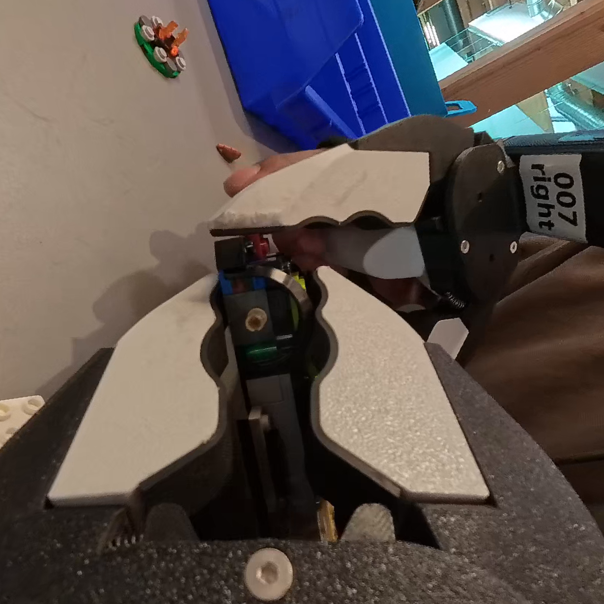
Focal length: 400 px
[INFO] nearer item, the spot at pixel x=451, y=280 vs the brick vehicle model at x=259, y=323: the brick vehicle model at x=259, y=323
[INFO] the green round build at x=162, y=45 depth from viewpoint: 22.0 centimetres
[INFO] the spot at pixel x=171, y=402-to-spot at pixel x=310, y=508 depth gap: 3.6 centimetres
[INFO] the spot at pixel x=223, y=527 distance to camera: 10.9 centimetres
[INFO] the spot at pixel x=310, y=251 observed depth: 18.9 centimetres
